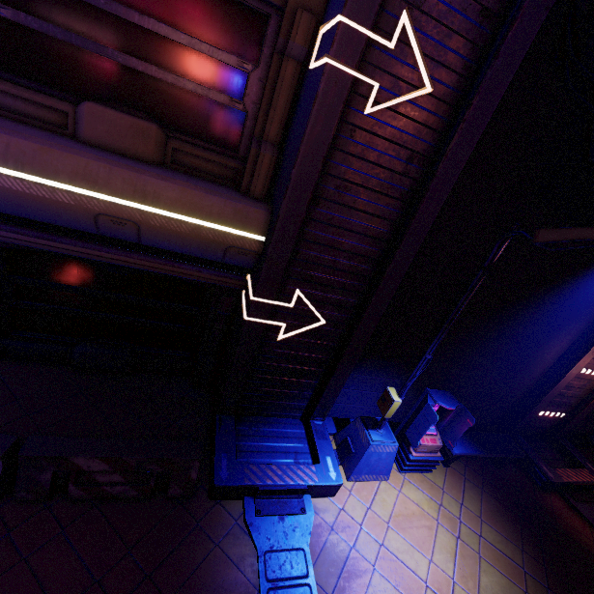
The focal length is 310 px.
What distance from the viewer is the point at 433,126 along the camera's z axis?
452 cm

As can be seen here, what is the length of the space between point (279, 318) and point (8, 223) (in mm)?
4449

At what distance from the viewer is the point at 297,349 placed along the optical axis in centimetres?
625

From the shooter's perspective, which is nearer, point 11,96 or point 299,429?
point 11,96

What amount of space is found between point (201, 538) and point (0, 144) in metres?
6.26

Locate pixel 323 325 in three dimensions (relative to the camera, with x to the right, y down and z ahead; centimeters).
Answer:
(51, 55, 605)

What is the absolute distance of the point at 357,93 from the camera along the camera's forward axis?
162 inches

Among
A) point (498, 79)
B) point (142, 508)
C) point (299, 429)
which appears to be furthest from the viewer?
point (299, 429)

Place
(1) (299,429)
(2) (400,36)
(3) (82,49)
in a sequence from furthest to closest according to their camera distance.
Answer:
(1) (299,429) → (3) (82,49) → (2) (400,36)

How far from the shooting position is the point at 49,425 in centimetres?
563

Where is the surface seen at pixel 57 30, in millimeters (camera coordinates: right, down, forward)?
(-3291, -3663, 4253)

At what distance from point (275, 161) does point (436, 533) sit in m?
7.82

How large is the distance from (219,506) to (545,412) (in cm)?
973

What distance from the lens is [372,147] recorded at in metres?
4.52

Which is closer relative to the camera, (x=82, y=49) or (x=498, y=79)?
(x=498, y=79)

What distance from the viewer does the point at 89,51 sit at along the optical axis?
4.47 meters

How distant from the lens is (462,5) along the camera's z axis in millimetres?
3841

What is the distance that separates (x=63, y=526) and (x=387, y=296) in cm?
617

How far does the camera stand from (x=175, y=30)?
4469 millimetres

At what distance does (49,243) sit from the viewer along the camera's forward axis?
4860 mm

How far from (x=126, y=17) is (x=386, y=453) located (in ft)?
28.7

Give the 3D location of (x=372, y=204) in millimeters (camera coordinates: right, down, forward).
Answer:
(1216, -1498, 4967)

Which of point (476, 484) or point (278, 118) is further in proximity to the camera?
point (476, 484)
